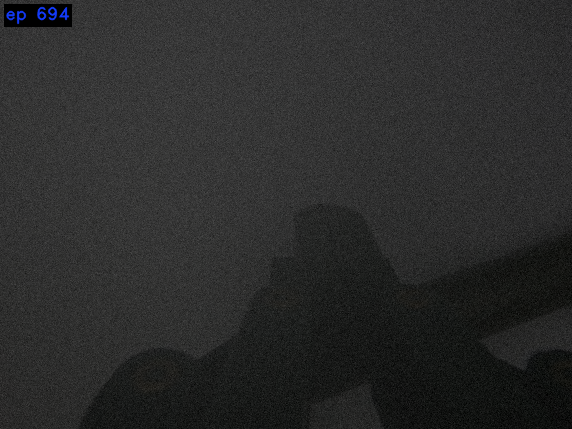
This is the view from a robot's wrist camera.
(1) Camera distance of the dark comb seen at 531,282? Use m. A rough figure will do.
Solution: 0.09
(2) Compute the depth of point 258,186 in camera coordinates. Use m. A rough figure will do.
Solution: 0.12
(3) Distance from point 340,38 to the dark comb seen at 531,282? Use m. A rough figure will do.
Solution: 0.10
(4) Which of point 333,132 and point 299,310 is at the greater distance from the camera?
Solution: point 333,132
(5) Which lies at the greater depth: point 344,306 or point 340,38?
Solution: point 340,38
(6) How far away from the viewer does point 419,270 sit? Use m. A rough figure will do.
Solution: 0.11
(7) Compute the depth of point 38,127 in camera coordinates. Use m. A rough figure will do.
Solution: 0.12
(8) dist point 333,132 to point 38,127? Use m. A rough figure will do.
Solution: 0.09
